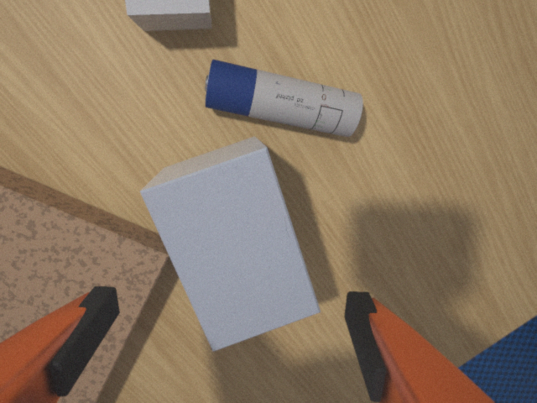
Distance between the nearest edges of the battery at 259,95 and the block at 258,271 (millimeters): 9mm
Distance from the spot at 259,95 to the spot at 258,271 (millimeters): 75mm
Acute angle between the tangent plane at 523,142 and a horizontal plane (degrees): 0°
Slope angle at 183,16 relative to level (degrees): 88°
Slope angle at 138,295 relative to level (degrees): 0°
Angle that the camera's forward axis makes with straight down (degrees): 17°
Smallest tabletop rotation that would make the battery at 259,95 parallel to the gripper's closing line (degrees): 10°
